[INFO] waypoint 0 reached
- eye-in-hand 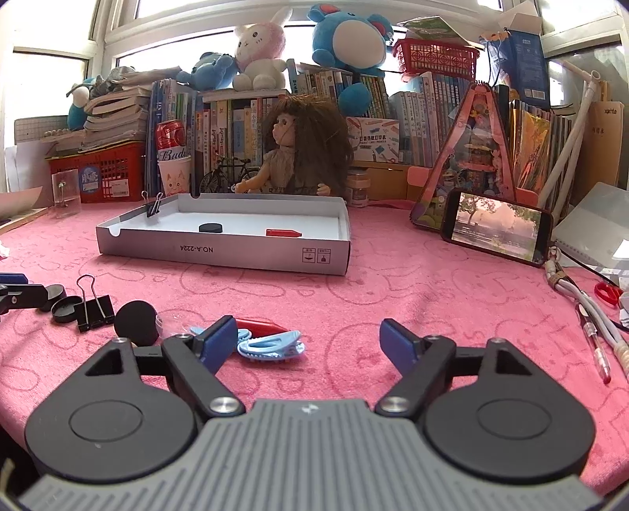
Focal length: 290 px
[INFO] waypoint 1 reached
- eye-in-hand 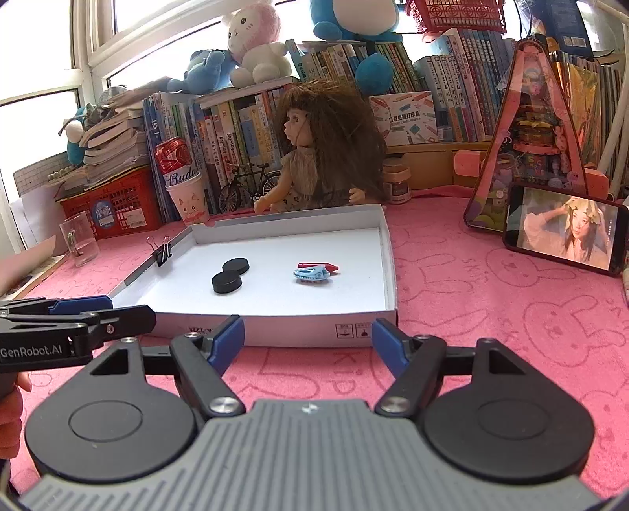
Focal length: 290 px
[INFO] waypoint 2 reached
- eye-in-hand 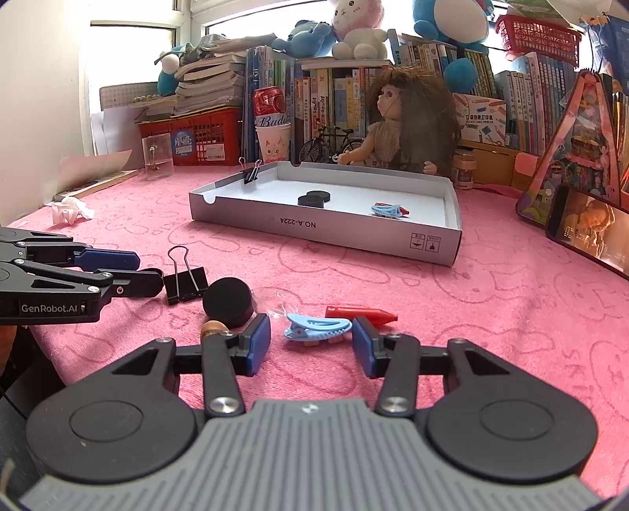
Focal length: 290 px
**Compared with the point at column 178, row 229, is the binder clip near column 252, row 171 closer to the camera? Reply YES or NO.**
NO

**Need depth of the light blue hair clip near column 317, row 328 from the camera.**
~158 millimeters

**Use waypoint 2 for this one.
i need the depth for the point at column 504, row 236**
~305 millimeters

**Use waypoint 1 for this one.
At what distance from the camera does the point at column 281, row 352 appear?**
~221 millimeters

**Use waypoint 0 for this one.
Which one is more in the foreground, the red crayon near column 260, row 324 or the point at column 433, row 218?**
The red crayon near column 260, row 324

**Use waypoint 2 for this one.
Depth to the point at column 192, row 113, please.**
~660 millimeters

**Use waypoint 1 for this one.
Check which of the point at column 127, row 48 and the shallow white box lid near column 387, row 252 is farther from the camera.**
The point at column 127, row 48

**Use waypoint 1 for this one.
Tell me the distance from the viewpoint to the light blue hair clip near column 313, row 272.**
~300 millimeters

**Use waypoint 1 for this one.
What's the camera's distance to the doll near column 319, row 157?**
~434 millimeters

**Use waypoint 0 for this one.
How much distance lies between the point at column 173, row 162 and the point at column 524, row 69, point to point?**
~863 millimeters

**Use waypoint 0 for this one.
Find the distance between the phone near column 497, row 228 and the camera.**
~351 millimeters

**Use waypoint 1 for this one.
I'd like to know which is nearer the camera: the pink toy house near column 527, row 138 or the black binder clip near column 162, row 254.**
The pink toy house

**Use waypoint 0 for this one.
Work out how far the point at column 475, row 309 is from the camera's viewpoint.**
~225 millimeters

